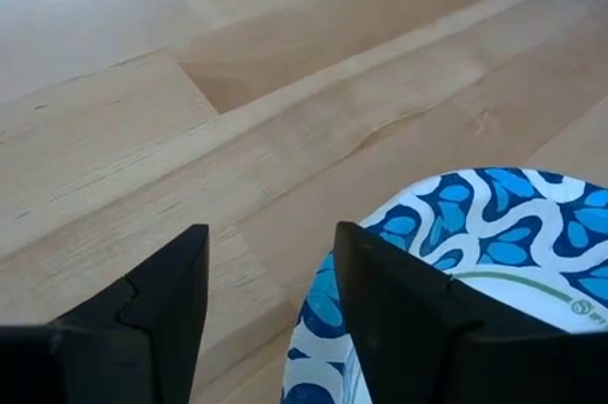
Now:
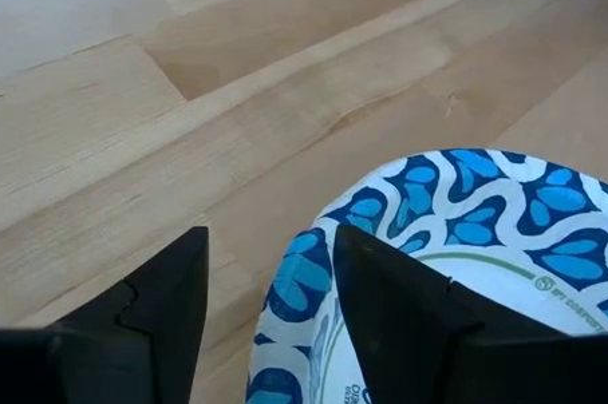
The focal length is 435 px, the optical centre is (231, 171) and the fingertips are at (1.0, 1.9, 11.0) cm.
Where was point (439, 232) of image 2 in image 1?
[472, 250]
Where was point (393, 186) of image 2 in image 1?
[426, 204]
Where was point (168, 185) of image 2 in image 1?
[200, 197]
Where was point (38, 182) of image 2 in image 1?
[77, 190]
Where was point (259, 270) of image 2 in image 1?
[288, 284]
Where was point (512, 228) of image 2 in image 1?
[548, 249]
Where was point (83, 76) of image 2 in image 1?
[120, 89]
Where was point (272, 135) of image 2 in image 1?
[302, 150]
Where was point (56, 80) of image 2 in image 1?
[95, 92]
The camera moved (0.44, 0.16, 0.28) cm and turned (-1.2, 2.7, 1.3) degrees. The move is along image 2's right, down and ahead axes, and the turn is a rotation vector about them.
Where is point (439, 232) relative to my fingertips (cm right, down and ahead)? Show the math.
In image 1: (472, 250)
Lens distortion: small
With the camera's turn undone = (472, 250) rotated by (1.2, -2.7, -1.3) degrees = (447, 234)
Disparity in x = 447 - 439 = 8 px, too small to triangulate
Depth by eye ≈ 15.4 cm
Right of the camera = (x - centre x) * depth / focal length = (439 - 231) * 15.4 / 435 = 7.4 cm
Down from the camera = (y - centre y) * depth / focal length = (232 - 171) * 15.4 / 435 = 2.2 cm
From the fingertips = (right, down, depth) - fingertips = (7.4, 2.2, 15.4) - (1.0, 1.9, 11.0) = (6.4, 0.3, 4.4) cm
Is that point where the fingertips would close? no
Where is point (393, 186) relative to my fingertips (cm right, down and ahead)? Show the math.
In image 1: (426, 204)
Lens distortion: small
With the camera's turn undone = (426, 204) rotated by (1.2, -2.7, -1.3) degrees = (402, 190)
Disparity in x = 402 - 393 = 9 px, too small to triangulate
Depth by eye ≈ 13.1 cm
Right of the camera = (x - centre x) * depth / focal length = (393 - 231) * 13.1 / 435 = 4.9 cm
Down from the camera = (y - centre y) * depth / focal length = (186 - 171) * 13.1 / 435 = 0.5 cm
From the fingertips = (right, down, depth) - fingertips = (4.9, 0.5, 13.1) - (1.0, 1.9, 11.0) = (3.9, -1.4, 2.1) cm
Is that point where the fingertips would close? no
